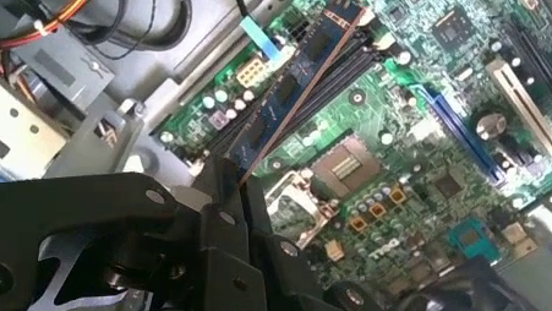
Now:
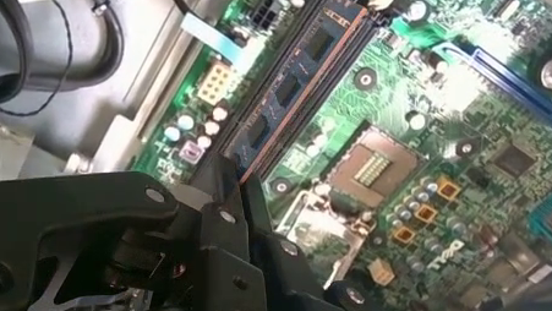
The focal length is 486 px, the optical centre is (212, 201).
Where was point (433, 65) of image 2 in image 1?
[407, 99]
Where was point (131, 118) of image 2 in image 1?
[178, 83]
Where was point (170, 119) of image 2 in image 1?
[209, 91]
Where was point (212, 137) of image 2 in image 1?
[238, 112]
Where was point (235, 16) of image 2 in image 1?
[278, 27]
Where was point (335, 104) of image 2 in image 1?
[332, 111]
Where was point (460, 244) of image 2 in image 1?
[397, 242]
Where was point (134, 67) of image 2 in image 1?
[190, 46]
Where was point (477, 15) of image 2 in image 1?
[444, 72]
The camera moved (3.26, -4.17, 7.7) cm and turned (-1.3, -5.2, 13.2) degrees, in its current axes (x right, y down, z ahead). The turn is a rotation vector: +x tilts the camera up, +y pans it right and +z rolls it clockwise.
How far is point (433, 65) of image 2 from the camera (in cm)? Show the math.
Same point in image 1: (407, 99)
Lens distortion: small
Without the rotation = (407, 99) rotated by (1.3, 5.2, -13.2) degrees = (430, 34)
Disparity in y = 34 - 65 = -31 px
Pixels from centre = 34 - 201 = -167 px
Depth = (focal length * move down - pixels from centre * move ahead) / disparity = (486 * (-4.17) - (-167) * 7.7) / (-31) = (-2026.62 - (-1285.9)) / (-31) = -740.72 / (-31) = 23.9 cm
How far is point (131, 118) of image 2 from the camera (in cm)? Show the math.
Same point in image 1: (178, 83)
Lens distortion: small
Without the rotation = (178, 83) rotated by (1.3, 5.2, -13.2) degrees = (194, 78)
Disparity in x = 194 - 131 = 63 px
Pixels from centre = 194 - 212 = -18 px
Depth = (focal length * move right - pixels from centre * move ahead) / disparity = (486 * 3.26 - (-18) * 7.7) / 63 = (1584.36 - (-138.6)) / 63 = 1722.96 / 63 = 27.3 cm
